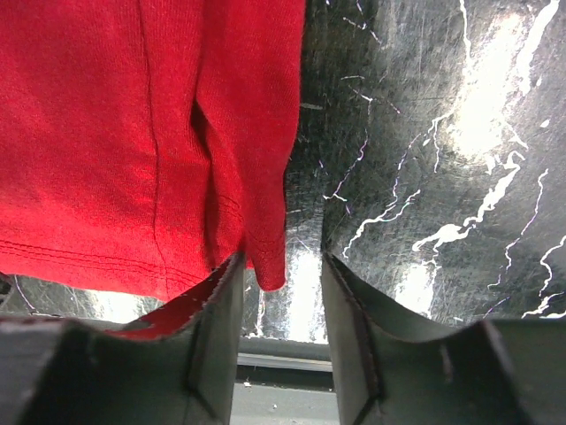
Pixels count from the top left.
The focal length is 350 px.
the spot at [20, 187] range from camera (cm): 13.1
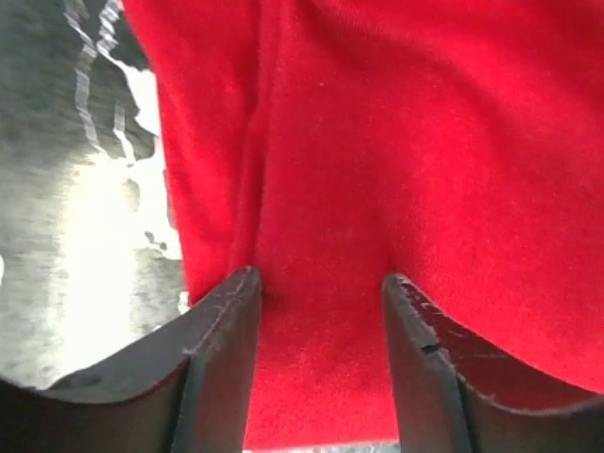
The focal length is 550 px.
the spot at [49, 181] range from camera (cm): 17.9
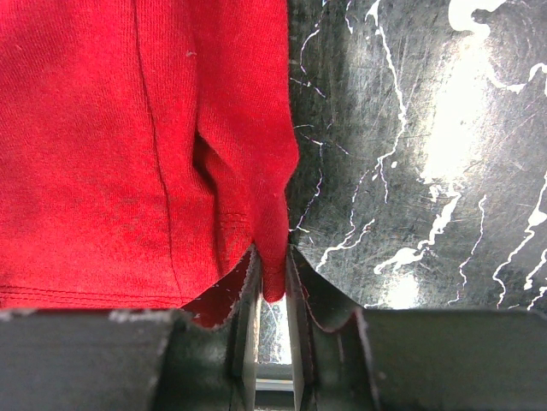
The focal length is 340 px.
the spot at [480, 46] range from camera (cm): 11.1
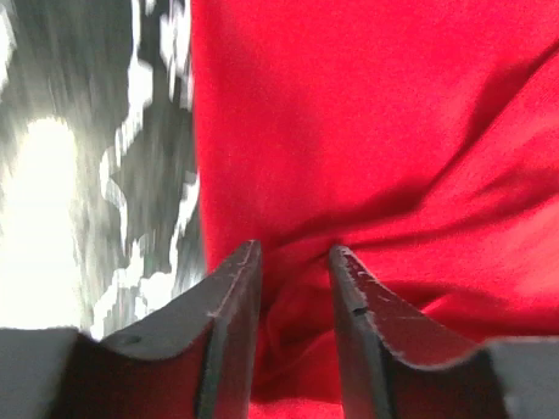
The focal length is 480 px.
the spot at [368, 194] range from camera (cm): 15.5
